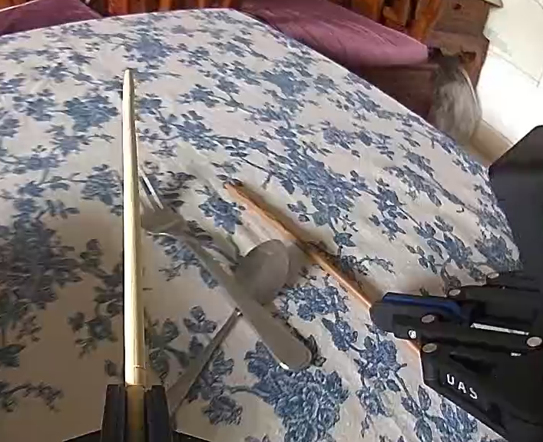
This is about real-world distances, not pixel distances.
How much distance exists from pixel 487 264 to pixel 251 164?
0.683 feet

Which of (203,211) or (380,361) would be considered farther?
(203,211)

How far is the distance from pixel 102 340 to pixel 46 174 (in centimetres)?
15.9

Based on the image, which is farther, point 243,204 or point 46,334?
point 243,204

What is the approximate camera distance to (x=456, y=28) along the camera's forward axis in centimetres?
148.8

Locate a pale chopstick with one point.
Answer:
(129, 227)

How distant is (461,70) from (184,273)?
5.608 ft

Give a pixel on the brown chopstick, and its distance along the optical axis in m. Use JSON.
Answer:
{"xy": [338, 274], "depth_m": 0.301}

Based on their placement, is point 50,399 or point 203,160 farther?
point 203,160

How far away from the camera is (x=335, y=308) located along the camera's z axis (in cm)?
28.2

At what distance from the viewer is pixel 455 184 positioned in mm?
440

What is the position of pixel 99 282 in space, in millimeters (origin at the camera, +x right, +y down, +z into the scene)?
(-98, 35, 257)

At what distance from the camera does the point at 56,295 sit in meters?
0.242

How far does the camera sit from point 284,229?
324 millimetres

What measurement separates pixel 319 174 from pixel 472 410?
0.246 metres

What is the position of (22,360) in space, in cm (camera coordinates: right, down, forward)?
(-12.3, 6.9, 20.6)

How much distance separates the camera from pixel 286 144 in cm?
41.9

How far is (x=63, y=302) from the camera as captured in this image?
240mm

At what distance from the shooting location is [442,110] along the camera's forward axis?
1.678m
